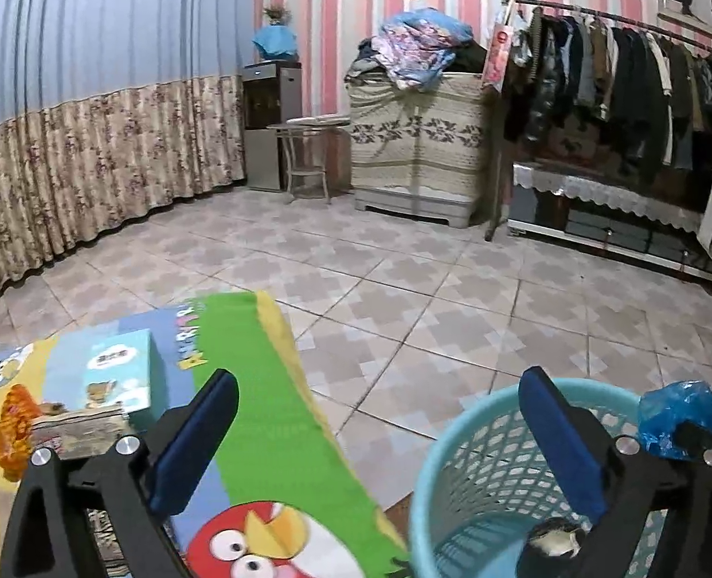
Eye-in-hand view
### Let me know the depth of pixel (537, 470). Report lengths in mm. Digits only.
306

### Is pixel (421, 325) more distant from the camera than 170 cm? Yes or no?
no

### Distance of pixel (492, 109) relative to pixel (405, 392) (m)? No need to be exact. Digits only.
1.61

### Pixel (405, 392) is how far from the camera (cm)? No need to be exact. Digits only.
92

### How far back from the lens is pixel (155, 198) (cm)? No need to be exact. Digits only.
225

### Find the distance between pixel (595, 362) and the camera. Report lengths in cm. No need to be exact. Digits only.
95

